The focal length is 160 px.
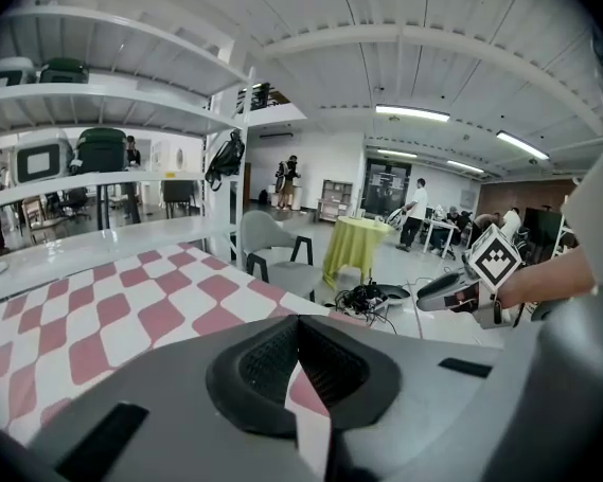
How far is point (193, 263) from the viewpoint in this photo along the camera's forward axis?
374 mm

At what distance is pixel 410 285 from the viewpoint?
6.029ft

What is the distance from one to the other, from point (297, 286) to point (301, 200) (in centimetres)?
412.6

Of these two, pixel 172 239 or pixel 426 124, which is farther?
pixel 426 124

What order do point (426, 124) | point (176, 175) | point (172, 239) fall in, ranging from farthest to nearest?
point (426, 124), point (172, 239), point (176, 175)

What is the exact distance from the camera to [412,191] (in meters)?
4.966

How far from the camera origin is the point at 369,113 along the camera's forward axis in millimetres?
2576

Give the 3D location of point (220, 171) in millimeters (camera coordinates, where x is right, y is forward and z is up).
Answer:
(-570, 1002, 497)

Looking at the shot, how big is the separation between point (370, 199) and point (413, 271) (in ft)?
13.960

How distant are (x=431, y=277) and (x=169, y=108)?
3425 mm

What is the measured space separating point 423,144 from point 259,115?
4.620m

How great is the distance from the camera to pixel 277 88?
191.4 centimetres

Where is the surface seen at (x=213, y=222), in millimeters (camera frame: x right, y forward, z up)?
(-791, 1320, 160)

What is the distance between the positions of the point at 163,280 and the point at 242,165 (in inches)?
44.54

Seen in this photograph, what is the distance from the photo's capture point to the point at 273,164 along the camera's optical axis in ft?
15.184

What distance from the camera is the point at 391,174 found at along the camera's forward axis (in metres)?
5.266

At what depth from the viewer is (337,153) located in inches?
157.94

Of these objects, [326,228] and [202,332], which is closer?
[202,332]

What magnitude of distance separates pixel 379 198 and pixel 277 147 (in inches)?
163.13

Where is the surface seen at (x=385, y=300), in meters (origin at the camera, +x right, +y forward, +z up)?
(0.752, 1.310, -0.535)

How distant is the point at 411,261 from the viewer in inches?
102.69

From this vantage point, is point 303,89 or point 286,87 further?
point 303,89

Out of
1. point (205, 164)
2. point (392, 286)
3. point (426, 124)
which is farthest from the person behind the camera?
point (426, 124)
